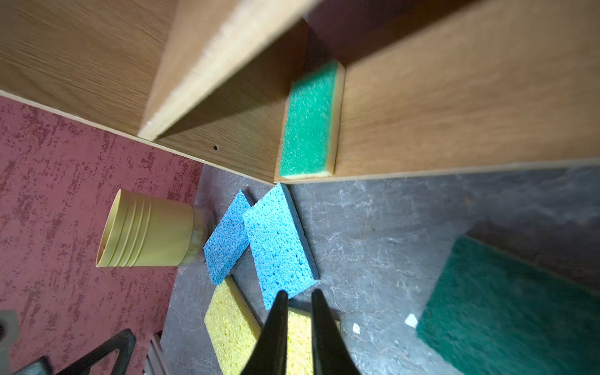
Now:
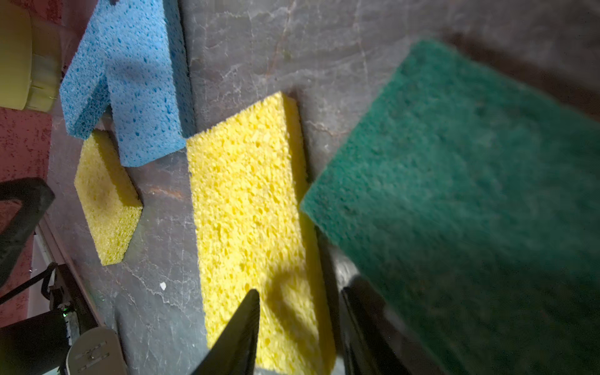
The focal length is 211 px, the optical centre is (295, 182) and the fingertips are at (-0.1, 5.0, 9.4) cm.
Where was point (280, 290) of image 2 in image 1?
out of view
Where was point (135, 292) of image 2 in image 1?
out of view
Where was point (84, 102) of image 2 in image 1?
[225, 260]
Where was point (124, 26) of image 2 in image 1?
[261, 216]
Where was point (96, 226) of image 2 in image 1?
[227, 359]
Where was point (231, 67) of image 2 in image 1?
[333, 234]
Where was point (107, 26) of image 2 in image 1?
[249, 217]
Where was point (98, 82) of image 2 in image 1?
[237, 247]
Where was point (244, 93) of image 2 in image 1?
[346, 250]
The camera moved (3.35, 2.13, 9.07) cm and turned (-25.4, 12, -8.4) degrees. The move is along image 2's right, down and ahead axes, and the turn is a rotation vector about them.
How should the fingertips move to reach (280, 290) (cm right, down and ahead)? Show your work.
In image 1: out of view, so can't triangulate
Depth ≈ 9.7 cm
Right of the camera ≈ -0.7 cm
Down from the camera ≈ 4.7 cm
Offset = (right, down, depth) - fingertips = (-0.7, 4.7, 9.7) - (-0.1, 5.0, 9.4) = (-0.6, -0.3, 0.3) cm
Would the fingertips close on that exact spot? yes
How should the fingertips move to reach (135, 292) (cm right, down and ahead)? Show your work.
In image 1: out of view, so can't triangulate
Depth ≈ 20.5 cm
Right of the camera ≈ -15.6 cm
Down from the camera ≈ 10.0 cm
Offset = (right, down, depth) - fingertips = (-15.6, 10.0, 20.5) - (-0.1, 5.0, 9.4) = (-15.5, 5.0, 11.1) cm
Would the fingertips close on that exact spot? no
